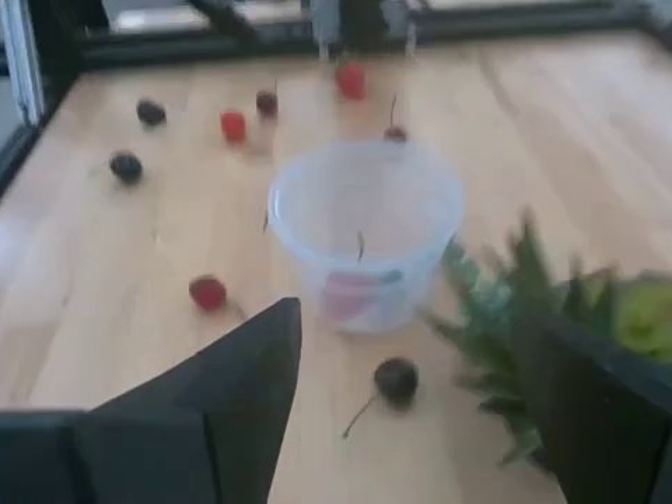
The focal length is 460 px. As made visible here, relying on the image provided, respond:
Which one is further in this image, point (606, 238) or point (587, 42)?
point (587, 42)

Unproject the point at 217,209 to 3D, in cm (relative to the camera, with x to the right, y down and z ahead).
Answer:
(-9.6, -3.5, 37.7)

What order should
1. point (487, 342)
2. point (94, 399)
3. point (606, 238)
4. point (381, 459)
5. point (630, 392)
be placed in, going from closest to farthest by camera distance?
point (630, 392) < point (487, 342) < point (381, 459) < point (94, 399) < point (606, 238)

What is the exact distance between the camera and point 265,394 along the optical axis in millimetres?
77

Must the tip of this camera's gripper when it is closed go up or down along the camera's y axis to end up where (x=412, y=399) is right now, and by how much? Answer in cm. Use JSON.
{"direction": "down", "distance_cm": 6.5}

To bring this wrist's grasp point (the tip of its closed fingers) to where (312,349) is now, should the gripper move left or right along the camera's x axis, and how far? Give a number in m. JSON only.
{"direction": "left", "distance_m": 0.032}

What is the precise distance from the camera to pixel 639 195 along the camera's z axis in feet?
1.161

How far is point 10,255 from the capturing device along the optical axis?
35.8cm

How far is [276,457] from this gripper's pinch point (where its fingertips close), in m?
0.042

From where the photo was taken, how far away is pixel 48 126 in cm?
48.7

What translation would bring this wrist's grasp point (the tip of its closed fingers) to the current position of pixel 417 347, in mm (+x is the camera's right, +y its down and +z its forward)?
(33, 40, 167)

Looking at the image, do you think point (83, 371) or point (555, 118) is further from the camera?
point (555, 118)

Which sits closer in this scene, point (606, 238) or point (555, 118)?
point (606, 238)

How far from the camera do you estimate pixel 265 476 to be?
0.080 metres

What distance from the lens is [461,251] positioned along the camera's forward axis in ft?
1.060

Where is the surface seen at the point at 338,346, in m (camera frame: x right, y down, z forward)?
(0.002, 0.059, 0.281)

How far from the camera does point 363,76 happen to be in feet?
1.580

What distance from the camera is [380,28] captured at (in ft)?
1.797

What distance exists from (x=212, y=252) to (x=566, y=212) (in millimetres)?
277

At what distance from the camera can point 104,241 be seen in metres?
0.360

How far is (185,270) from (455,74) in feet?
1.221

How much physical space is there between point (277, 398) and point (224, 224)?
29.4cm

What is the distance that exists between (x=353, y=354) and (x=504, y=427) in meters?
0.095

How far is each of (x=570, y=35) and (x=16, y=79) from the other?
647mm

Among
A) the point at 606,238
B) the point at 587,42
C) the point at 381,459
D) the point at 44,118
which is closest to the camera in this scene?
the point at 381,459

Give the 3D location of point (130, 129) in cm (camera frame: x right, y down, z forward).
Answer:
(-20.7, -12.4, 47.0)

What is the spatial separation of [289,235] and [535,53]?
1.512 ft
